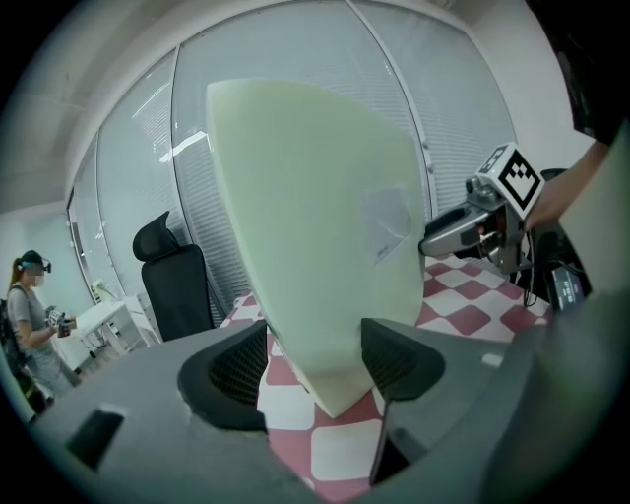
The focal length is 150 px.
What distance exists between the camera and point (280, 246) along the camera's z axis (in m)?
0.08

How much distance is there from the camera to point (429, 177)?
50.4cm

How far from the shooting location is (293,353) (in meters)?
0.10

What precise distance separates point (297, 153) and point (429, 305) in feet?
1.24

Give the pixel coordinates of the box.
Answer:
[315,247]

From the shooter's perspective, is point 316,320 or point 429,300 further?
point 429,300

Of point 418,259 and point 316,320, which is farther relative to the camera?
point 418,259

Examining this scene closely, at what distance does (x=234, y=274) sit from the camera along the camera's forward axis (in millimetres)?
644

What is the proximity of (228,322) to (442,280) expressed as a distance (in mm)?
639

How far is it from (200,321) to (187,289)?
0.14 metres

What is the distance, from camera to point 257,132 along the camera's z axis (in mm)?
65

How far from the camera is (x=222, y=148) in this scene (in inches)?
2.32

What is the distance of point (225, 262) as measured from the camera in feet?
2.06

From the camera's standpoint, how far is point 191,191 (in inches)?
20.80

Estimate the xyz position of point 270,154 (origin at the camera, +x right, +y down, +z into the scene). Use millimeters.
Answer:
(-24, -51, 70)

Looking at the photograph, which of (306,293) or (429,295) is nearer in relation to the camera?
(306,293)

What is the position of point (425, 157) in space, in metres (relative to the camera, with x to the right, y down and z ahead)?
(0.461, -0.390, 0.479)

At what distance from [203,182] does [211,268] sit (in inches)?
15.77
